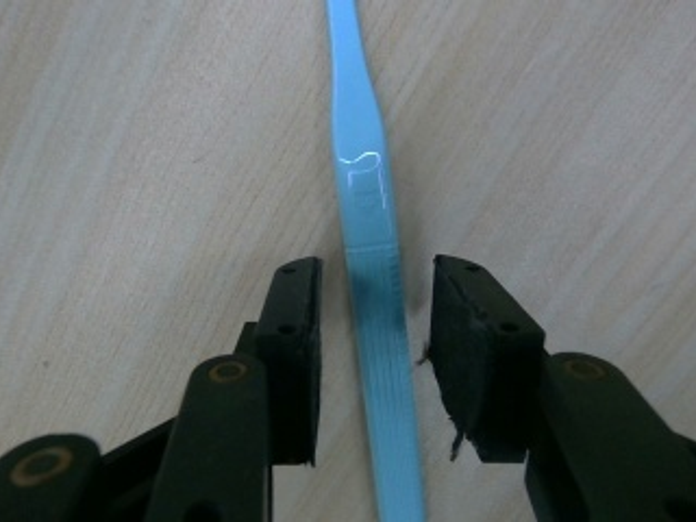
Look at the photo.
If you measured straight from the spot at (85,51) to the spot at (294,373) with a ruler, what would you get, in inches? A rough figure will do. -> That's roughly 3 in.
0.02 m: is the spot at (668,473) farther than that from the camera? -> Yes
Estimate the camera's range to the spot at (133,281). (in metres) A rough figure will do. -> That's 0.11 m.
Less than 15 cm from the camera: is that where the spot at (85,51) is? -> Yes
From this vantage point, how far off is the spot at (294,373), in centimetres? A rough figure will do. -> It's 7 cm away.
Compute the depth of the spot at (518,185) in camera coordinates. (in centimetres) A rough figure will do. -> Maybe 11 cm.
